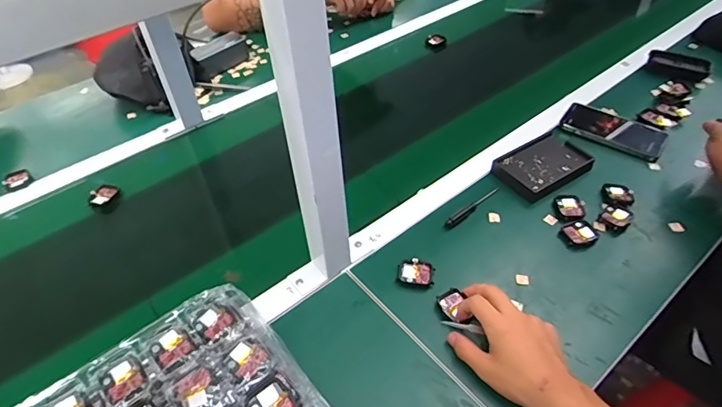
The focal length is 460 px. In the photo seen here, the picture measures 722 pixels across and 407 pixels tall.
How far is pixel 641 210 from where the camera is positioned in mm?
684

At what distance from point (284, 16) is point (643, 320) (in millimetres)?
537

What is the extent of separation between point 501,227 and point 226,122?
56.6cm

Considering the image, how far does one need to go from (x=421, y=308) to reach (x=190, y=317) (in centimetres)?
27.3

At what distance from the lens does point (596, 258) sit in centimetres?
63.0

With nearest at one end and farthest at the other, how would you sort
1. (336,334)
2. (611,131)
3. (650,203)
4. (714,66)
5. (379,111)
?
(336,334) < (650,203) < (611,131) < (714,66) < (379,111)

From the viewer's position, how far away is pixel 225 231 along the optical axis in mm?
1061

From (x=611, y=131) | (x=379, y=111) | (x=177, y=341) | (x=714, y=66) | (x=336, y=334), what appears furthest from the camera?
(x=379, y=111)

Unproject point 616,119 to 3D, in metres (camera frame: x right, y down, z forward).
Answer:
(0.464, -0.153, 0.838)

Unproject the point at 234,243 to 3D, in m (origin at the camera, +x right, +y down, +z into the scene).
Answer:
(-0.299, 0.093, 1.088)

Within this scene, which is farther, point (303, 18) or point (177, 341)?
point (177, 341)

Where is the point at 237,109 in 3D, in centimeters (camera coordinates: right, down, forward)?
(-24.3, -18.4, 90.6)

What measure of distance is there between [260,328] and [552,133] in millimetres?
617

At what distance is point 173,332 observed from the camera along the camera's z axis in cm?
48.3

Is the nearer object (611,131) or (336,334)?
(336,334)

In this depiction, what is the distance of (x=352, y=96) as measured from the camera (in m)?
1.59

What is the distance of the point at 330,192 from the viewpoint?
1.682 feet

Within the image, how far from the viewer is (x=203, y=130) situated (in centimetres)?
90.0

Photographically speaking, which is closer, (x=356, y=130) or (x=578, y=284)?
(x=578, y=284)

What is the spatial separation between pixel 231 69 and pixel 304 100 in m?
0.69

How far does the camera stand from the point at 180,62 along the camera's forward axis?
779mm

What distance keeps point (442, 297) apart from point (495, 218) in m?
0.17

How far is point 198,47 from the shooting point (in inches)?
42.24
